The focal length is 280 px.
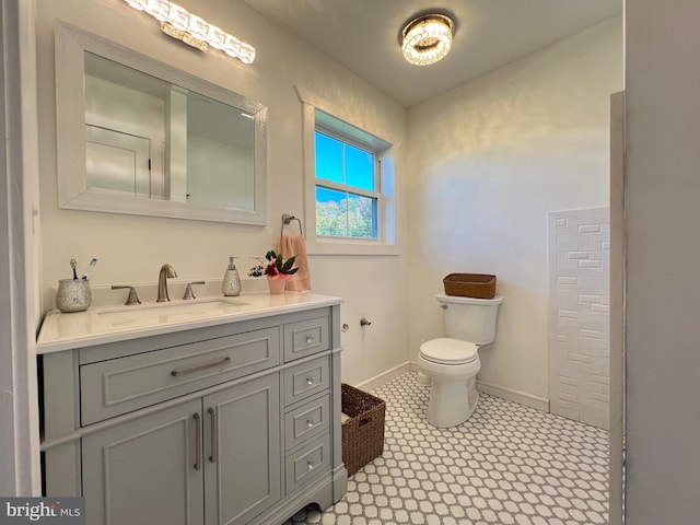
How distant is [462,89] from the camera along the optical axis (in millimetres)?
2291

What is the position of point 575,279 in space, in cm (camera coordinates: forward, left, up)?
(182, -144, -11)

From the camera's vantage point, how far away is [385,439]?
1.70 meters

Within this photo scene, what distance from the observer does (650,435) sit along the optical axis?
1.17 feet

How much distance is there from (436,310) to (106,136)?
2.36 m

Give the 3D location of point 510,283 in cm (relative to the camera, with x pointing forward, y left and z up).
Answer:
(210, -118, -16)

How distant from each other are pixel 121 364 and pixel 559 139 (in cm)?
251

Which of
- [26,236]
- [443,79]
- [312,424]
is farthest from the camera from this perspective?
[443,79]

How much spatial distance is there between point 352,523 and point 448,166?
2364mm

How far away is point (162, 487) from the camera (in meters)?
0.82

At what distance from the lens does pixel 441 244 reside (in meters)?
2.43

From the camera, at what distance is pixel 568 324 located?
1.86 m

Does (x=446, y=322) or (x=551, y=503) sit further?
(x=446, y=322)

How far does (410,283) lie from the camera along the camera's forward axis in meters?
2.64

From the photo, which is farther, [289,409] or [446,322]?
[446,322]

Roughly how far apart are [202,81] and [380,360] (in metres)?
2.19

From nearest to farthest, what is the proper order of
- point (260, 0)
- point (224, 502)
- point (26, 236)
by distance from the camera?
point (26, 236) → point (224, 502) → point (260, 0)

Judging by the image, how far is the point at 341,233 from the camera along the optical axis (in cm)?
224

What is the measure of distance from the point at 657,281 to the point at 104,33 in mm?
1840

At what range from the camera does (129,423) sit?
77 cm

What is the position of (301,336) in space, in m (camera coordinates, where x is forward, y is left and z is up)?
(1.16, 0.20, -0.30)

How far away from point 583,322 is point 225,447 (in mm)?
2085
